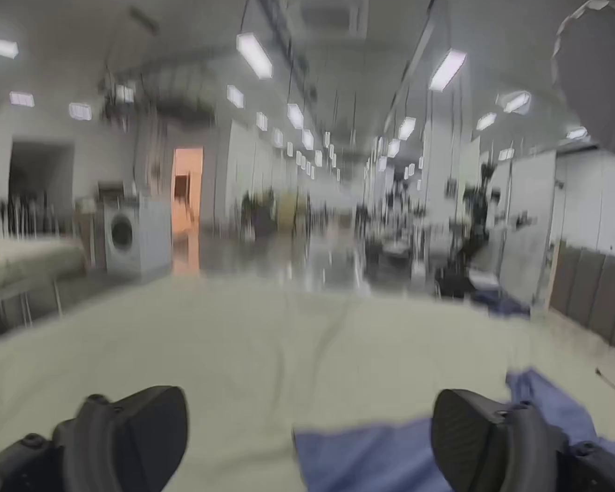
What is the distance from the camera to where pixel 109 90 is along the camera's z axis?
5.009m

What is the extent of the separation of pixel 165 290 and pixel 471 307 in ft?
4.247

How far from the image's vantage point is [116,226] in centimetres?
240.9

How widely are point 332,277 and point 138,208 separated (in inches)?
97.47

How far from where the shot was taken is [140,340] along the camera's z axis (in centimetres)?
54.4

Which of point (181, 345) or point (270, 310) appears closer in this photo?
point (181, 345)

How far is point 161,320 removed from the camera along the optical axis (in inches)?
26.33

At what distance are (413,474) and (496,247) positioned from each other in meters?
4.056

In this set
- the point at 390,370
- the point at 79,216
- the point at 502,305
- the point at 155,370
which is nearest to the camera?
the point at 155,370

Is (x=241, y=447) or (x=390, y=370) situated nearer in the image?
(x=241, y=447)

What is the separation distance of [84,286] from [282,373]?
2686 millimetres

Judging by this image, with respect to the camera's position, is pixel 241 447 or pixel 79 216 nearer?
pixel 241 447

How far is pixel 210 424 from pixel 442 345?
63.2 cm

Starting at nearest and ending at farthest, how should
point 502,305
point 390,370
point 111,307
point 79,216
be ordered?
point 390,370, point 111,307, point 502,305, point 79,216

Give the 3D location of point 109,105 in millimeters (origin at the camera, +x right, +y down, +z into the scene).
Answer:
(-5409, -3995, 5325)

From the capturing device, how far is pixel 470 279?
93.34 inches

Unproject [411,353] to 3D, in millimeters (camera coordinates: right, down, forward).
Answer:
(268, 272, 607)

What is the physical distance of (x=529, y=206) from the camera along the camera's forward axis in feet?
8.096

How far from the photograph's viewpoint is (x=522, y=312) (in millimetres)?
934

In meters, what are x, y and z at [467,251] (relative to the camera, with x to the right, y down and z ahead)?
(1.731, 0.028, 2.546)

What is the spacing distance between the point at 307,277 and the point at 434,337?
2698 mm

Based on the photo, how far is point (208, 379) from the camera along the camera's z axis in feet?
1.466

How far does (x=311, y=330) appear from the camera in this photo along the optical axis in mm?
716
